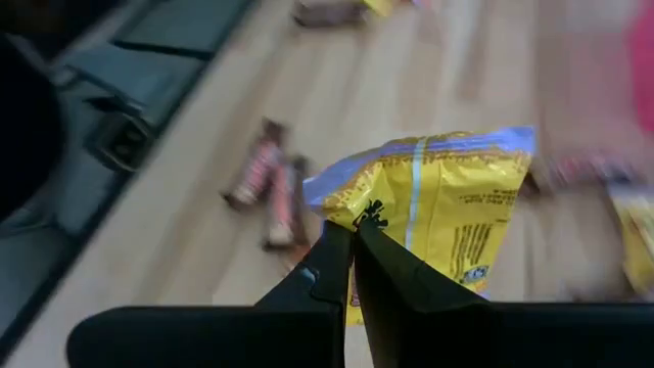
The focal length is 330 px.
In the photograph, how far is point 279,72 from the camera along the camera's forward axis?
39.8 cm

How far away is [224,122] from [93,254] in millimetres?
177

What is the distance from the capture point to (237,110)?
0.373 metres

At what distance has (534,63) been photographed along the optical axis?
1.149ft

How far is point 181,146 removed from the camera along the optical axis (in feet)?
1.165

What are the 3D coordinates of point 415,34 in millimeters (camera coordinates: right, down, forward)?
(109, -180, 403)

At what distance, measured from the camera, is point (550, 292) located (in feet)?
0.759

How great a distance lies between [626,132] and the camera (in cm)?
29.1

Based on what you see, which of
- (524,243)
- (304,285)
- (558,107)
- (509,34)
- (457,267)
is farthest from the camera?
(509,34)

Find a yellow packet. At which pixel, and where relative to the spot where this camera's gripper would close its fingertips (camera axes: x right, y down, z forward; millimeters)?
(439,209), offset (28, -10, 2)

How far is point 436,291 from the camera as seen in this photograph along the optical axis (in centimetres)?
6.3

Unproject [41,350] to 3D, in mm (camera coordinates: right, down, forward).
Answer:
(-221, 131, 258)

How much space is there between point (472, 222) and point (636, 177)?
0.234 metres

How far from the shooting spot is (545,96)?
0.325 meters

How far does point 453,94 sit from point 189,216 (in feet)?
0.937

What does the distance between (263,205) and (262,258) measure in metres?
0.048

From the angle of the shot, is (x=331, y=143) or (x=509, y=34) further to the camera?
(x=509, y=34)

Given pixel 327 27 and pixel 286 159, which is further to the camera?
pixel 327 27
